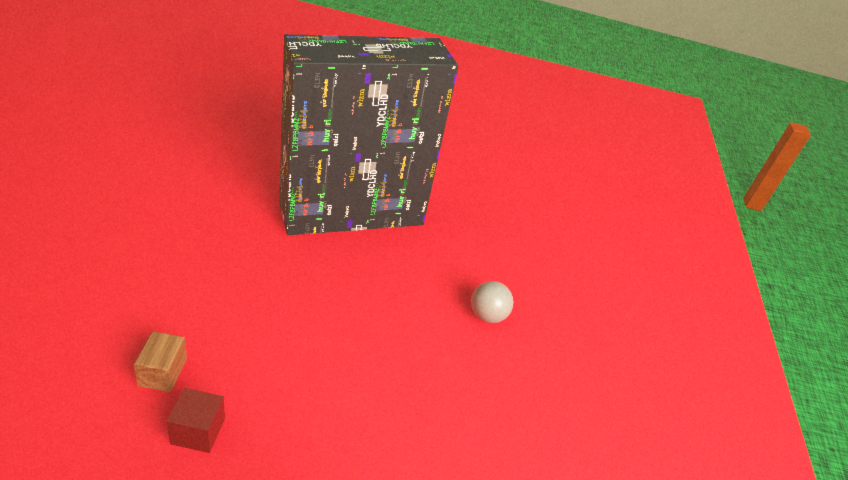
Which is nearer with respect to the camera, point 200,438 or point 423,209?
point 200,438

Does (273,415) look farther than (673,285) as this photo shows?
No

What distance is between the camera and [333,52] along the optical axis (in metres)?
0.610

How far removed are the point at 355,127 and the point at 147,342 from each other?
0.276 metres

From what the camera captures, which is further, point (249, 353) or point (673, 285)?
point (673, 285)

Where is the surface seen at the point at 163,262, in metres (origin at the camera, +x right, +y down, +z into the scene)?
(-0.263, 0.023, 0.657)

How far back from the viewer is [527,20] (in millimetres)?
3472

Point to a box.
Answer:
(361,130)

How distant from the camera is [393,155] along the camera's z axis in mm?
686

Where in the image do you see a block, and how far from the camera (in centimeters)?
(160,361), 53.2 centimeters

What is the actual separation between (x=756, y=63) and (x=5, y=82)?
12.084ft

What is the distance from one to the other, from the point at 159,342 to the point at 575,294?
43.0 cm

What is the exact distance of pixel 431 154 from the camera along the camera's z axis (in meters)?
0.700

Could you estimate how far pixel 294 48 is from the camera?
0.603 metres

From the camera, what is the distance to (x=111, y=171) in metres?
0.748

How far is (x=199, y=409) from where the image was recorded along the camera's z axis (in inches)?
19.91

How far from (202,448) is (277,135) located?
46.0cm

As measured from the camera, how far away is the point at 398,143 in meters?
0.677

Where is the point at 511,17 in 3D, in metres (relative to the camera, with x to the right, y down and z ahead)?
(0.466, -1.184, 3.466)
